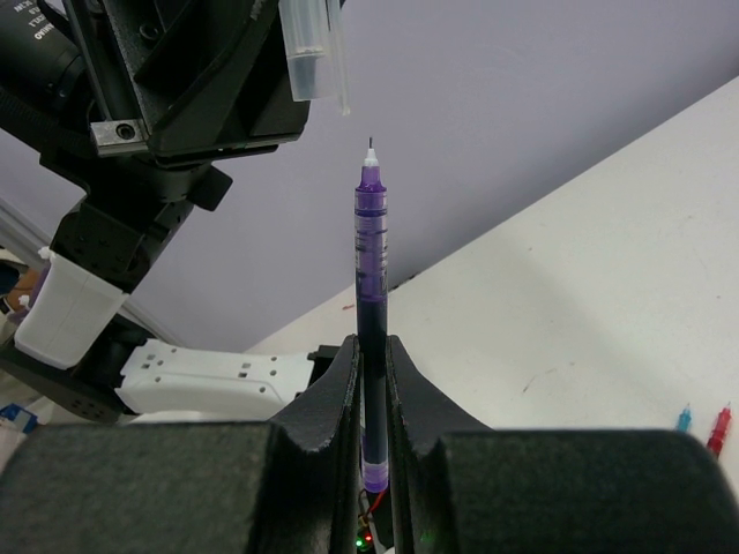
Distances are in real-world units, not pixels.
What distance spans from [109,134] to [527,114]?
1.997 feet

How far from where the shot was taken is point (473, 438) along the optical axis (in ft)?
0.127

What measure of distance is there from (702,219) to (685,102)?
30.3cm

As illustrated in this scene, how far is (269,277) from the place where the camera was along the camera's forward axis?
2.237ft

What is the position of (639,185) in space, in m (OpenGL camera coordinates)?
(0.347, 0.132, -0.599)

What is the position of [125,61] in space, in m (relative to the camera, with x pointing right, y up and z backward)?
(-0.084, 0.074, -0.148)

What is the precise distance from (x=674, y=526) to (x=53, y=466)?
44 millimetres

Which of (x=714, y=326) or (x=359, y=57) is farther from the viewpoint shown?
(x=359, y=57)

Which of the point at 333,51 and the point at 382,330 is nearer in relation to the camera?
the point at 333,51

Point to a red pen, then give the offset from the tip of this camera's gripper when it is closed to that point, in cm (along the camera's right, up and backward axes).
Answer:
[718,431], offset (27.8, -10.2, -21.5)

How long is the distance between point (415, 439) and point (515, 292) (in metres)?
0.528

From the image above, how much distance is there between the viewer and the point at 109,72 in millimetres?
164

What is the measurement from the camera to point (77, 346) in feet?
1.268

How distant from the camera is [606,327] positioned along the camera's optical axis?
1.581 feet

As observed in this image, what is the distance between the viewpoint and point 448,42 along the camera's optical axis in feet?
1.853

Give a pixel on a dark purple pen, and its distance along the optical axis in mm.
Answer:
(370, 266), 133 mm

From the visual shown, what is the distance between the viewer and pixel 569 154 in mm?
699

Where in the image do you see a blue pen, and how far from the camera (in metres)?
(684, 419), 0.383 metres

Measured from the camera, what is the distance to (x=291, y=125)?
0.169m

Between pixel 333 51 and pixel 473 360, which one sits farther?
pixel 473 360
